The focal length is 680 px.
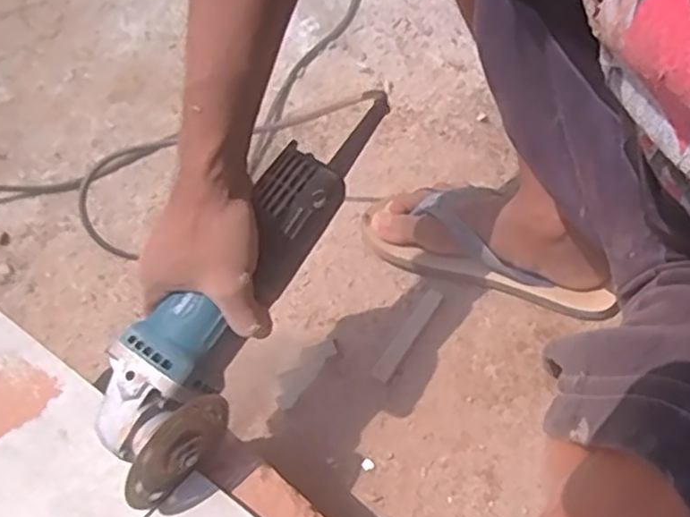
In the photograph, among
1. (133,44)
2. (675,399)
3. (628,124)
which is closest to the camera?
(675,399)

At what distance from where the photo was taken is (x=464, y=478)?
56.5 centimetres

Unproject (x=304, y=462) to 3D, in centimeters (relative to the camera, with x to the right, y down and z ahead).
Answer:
(-3.4, 18.0, 58.4)

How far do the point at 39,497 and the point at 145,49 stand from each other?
24.08 inches

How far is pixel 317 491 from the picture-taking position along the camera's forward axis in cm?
56.9

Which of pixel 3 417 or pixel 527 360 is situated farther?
pixel 527 360

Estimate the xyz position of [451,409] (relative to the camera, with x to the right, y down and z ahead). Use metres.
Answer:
(0.098, 0.139, 0.605)

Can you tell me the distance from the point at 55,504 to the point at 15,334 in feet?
0.476

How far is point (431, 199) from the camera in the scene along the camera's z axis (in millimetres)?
684

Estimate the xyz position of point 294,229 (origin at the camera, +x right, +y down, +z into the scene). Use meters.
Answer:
(-0.033, -0.017, 0.483)

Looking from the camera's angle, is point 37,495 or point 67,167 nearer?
point 37,495

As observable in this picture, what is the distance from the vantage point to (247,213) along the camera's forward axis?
44.8 centimetres

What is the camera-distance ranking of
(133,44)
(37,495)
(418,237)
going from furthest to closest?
1. (133,44)
2. (418,237)
3. (37,495)

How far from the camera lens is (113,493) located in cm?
47.4

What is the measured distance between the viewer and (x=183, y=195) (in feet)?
1.439

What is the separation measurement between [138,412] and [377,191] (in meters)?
0.392

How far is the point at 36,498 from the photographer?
1.559 ft

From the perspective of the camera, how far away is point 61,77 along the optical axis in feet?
2.961

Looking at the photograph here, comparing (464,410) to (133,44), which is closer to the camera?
(464,410)

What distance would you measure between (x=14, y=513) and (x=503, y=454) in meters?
0.377

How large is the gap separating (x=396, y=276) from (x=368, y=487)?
0.218 m

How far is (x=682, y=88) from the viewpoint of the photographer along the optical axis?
20.6 centimetres

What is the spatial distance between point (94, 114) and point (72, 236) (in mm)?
181
